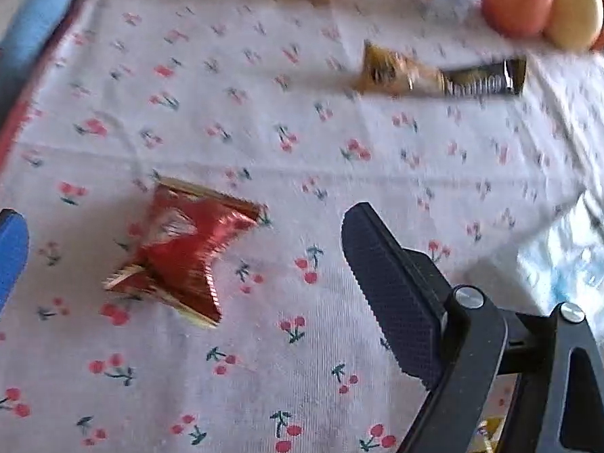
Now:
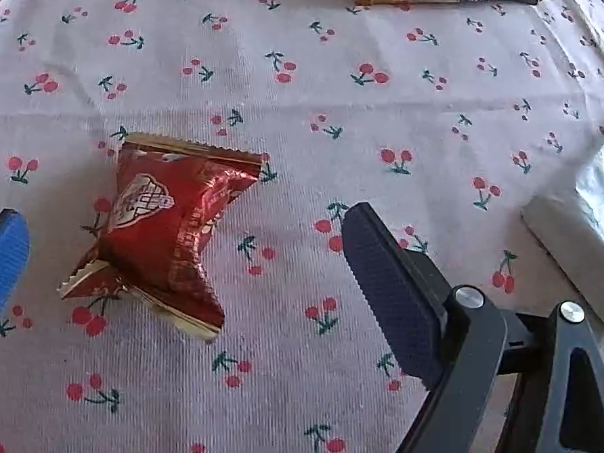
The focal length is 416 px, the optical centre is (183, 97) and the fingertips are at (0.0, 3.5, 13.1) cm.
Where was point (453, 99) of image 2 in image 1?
[423, 176]
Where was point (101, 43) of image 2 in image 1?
[143, 100]
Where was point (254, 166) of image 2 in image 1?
[254, 213]
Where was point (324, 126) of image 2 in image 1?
[313, 188]
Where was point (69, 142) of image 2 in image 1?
[112, 177]
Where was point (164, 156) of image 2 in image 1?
[188, 197]
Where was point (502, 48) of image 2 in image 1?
[476, 136]
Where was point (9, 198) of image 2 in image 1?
[57, 214]
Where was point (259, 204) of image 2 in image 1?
[255, 242]
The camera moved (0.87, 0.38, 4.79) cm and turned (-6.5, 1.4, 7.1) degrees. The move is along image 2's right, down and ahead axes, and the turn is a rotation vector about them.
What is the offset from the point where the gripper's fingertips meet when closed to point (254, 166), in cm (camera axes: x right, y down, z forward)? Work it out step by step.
Match in image 1: (254, 213)
Lens distortion: too large to triangulate
Estimated depth ≈ 14.0 cm
Right of the camera = (x - centre x) * depth / focal length = (254 - 183) * 14.0 / 416 = 2.4 cm
Down from the camera = (y - centre y) * depth / focal length = (166 - 97) * 14.0 / 416 = 2.3 cm
Offset = (right, down, depth) - fingertips = (2.4, 2.3, 14.0) - (0.0, 3.5, 13.1) = (2.4, -1.2, 0.9) cm
Between the fingers? maybe
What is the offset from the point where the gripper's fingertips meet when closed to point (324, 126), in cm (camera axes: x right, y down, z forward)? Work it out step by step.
Match in image 1: (313, 188)
Lens distortion: too large to triangulate
Estimated depth ≈ 16.2 cm
Right of the camera ≈ 5.7 cm
Down from the camera ≈ 1.2 cm
Offset = (right, down, depth) - fingertips = (5.7, 1.2, 16.2) - (0.0, 3.5, 13.1) = (5.7, -2.3, 3.1) cm
Between the fingers? no
